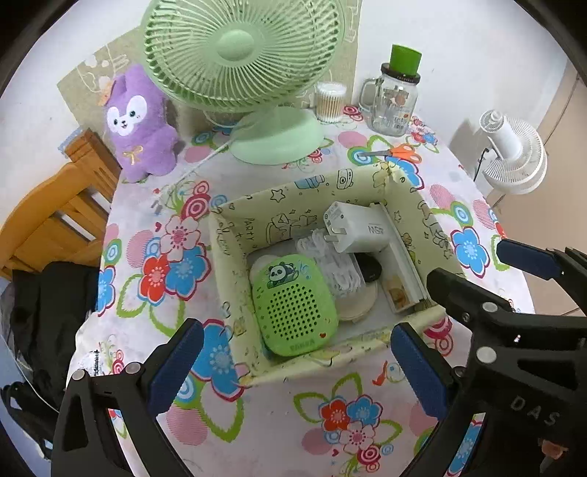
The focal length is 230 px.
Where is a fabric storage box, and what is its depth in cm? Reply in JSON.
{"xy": [257, 221], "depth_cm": 21.3}
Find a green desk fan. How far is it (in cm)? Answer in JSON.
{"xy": [272, 63], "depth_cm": 16.0}
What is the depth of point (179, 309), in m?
0.251
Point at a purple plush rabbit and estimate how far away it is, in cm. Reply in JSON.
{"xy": [143, 138], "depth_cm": 27.6}
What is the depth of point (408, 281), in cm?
20.4
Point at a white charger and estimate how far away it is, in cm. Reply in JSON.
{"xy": [355, 227], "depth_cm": 19.7}
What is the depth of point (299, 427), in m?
0.193
